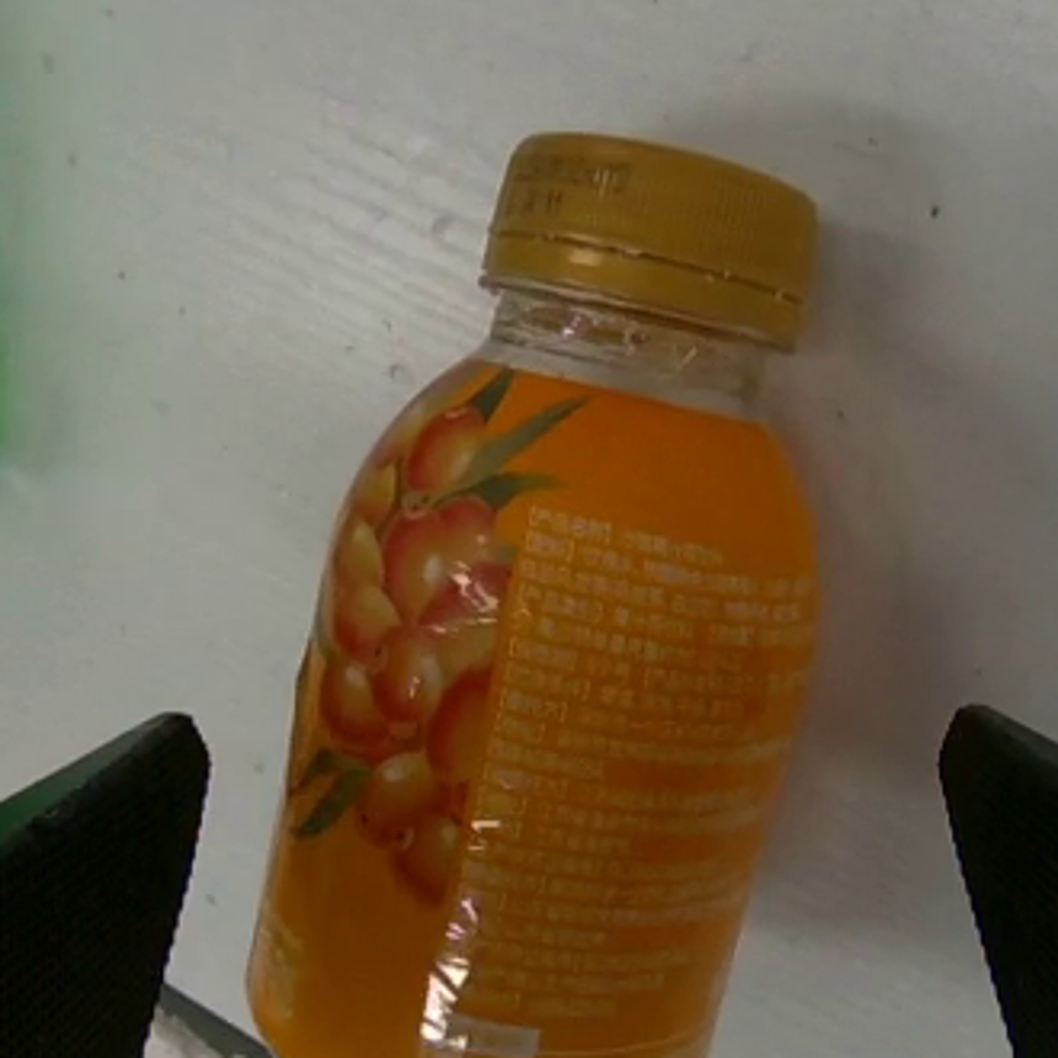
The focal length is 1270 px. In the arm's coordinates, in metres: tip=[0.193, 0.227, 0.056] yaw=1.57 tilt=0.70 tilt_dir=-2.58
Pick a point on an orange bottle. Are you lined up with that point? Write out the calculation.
Orange bottle: pixel (556, 662)
Going straight down, the gripper lands at: (574, 707)
Error right in the image ≈ 0.005 m
Error up in the image ≈ 0.012 m
Image right, in the arm's axes = (cos(yaw), sin(yaw)) = (cos(1.57), sin(1.57)) = (0.001, 1.000)
Image up, in the arm's axes = (-sin(yaw), cos(yaw)) = (-1.000, 0.001)
Move = error right * image right + error up * image up = 0.005 * (0.001, 1.000) + 0.012 * (-1.000, 0.001) = (-0.012, 0.005) m
New position = tip + move = (0.193, 0.227) + (-0.012, 0.005) = (0.181, 0.232) m
Length of the move = sqrt((-0.012)^2 + 0.005^2) = 0.013 m
Lined up (within 0.02 m)? 0.013 < 0.02, so yes
